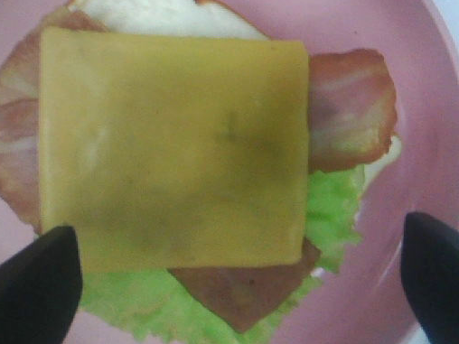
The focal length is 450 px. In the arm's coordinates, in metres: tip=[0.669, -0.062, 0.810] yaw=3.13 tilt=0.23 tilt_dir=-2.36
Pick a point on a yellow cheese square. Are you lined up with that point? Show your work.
Yellow cheese square: pixel (173, 145)
Spot straight below the gripper: (219, 210)
Error right in the picture: about -0.014 m
Error up in the picture: about 0.022 m
Picture right, in the arm's axes = (cos(yaw), sin(yaw)) = (cos(3.13), sin(3.13)) = (-1.000, 0.012)
Picture up, in the arm's axes = (-sin(yaw), cos(yaw)) = (-0.012, -1.000)
Move = error right * picture right + error up * picture up = -0.014 * (-1.000, 0.012) + 0.022 * (-0.012, -1.000) = (0.014, -0.022) m
New position = tip + move = (0.669, -0.062) + (0.014, -0.022) = (0.683, -0.084) m
Distance to move = sqrt(0.014^2 + (-0.022)^2) = 0.026 m
Lined up (within 0.02 m)? 0.026 >= 0.02, so no
